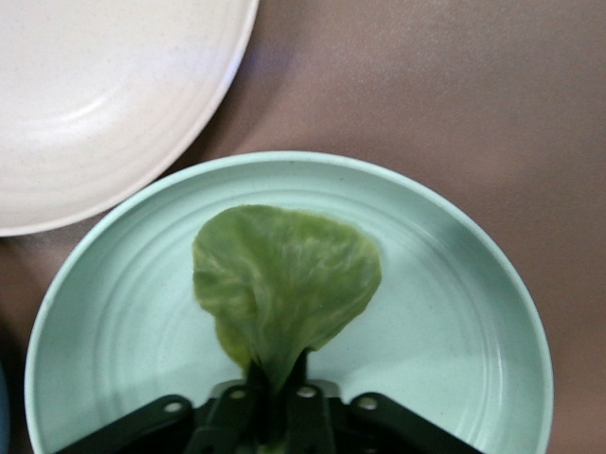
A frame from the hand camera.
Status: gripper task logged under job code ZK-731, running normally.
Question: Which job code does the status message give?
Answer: ZK-731

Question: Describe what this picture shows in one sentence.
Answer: A black gripper holds a green leaf over a pale green plate, with part of another plate at the top left.

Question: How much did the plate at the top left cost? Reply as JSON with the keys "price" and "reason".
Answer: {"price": null, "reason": "The photo doesn't show what the plate cost."}

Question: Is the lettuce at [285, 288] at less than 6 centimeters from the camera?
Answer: no

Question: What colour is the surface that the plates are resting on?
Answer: The surface is brown.

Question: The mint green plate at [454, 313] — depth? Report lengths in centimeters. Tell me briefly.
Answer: 14.9 centimeters from the camera.

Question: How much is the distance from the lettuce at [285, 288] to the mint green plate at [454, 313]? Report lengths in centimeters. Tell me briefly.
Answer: Just about 7.1 centimeters.

